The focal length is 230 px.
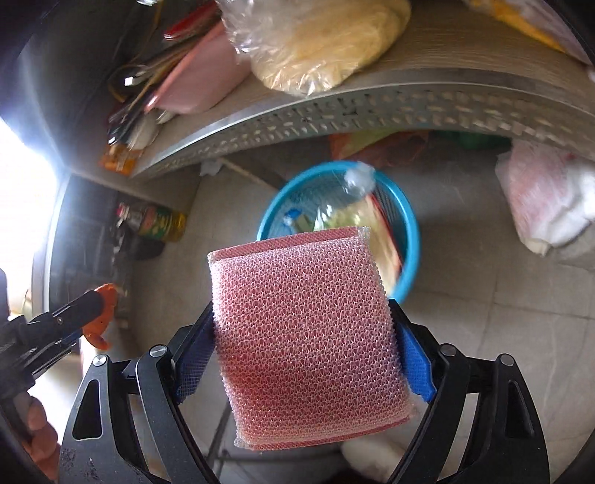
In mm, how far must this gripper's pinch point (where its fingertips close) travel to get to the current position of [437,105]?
183

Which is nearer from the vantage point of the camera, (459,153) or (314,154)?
(459,153)

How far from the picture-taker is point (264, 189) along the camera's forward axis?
0.738 metres

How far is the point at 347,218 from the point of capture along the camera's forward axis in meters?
0.324

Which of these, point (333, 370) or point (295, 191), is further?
point (295, 191)

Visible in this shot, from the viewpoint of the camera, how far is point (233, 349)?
0.296 feet

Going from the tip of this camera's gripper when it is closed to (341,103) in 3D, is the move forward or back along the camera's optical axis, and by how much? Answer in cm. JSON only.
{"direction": "forward", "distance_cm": 4.9}

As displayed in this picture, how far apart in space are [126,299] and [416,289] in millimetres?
1612

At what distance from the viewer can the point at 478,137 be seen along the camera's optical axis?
1.106 feet

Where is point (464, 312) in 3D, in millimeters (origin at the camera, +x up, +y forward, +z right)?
(-132, 355, 314)

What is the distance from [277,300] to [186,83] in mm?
289

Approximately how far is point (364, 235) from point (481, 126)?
0.501 feet

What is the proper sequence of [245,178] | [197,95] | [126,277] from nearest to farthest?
[197,95]
[245,178]
[126,277]

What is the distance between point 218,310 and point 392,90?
0.643ft

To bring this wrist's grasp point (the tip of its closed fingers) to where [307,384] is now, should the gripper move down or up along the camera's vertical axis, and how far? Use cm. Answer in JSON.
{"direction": "down", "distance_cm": 2.2}

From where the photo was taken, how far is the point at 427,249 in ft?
1.389

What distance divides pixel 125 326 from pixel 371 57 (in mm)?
1844

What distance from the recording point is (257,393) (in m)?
0.083

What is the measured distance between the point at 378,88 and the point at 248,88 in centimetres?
18.4

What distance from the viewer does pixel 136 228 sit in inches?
31.12

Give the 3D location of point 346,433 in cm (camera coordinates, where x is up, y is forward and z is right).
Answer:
(-8.6, 7.7, 1.9)

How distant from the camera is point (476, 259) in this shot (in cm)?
36.0

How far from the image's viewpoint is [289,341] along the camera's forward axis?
0.295 feet

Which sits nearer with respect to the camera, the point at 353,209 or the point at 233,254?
the point at 233,254

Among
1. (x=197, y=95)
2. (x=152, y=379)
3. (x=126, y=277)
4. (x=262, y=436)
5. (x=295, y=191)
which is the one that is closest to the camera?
(x=152, y=379)

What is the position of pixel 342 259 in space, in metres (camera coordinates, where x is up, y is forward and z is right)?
(-0.007, 0.104, 0.017)

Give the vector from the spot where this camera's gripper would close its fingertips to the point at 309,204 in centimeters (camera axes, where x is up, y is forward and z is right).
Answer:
(10.3, 25.2, 0.8)
